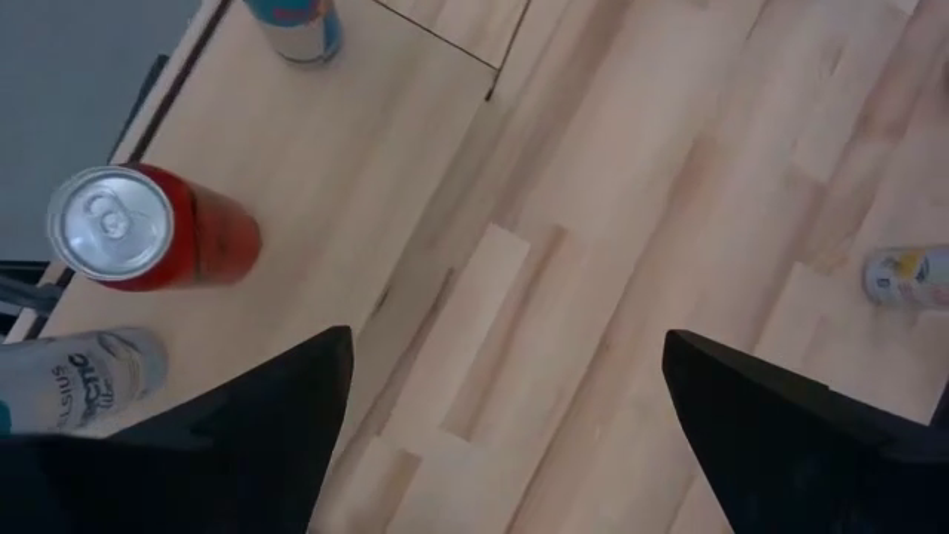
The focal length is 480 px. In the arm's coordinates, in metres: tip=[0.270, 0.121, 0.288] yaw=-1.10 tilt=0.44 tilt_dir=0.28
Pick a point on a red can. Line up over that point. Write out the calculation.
Red can: at (150, 235)
Where the gripper would land: (459, 324)
Gap right in the picture ≈ -0.156 m
Gap up in the picture ≈ 0.047 m
Picture right, in the arm's axes = (cos(yaw), sin(yaw)) = (cos(-1.10), sin(-1.10)) = (0.454, -0.891)
Picture up, in the arm's axes = (-sin(yaw), cos(yaw)) = (0.891, 0.454)
Move = gap right × picture right + gap up × picture up = -0.156 × (0.454, -0.891) + 0.047 × (0.891, 0.454) = (-0.029, 0.160) m
Goal = tip + move = (0.270, 0.121) + (-0.029, 0.160) = (0.241, 0.281) m
Length of the move = √((-0.029)² + 0.160²) = 0.163 m
Lined up to begin with (within 0.02 m)? 0.163 ≥ 0.02, so no
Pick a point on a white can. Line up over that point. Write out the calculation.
White can: at (82, 384)
Where the gripper would land: (459, 324)
Gap right in the picture ≈ -0.208 m
Gap up in the picture ≈ -0.029 m
Picture right, in the arm's axes = (cos(yaw), sin(yaw)) = (cos(-1.10), sin(-1.10)) = (0.454, -0.891)
Picture up, in the arm's axes = (-sin(yaw), cos(yaw)) = (0.891, 0.454)
Move = gap right × picture right + gap up × picture up = -0.208 × (0.454, -0.891) + (-0.029) × (0.891, 0.454) = (-0.120, 0.172) m
Goal = tip + move = (0.270, 0.121) + (-0.120, 0.172) = (0.150, 0.293) m
Length of the move = √((-0.120)² + 0.172²) = 0.210 m
Lined up to begin with (within 0.02 m)? 0.210 ≥ 0.02, so no
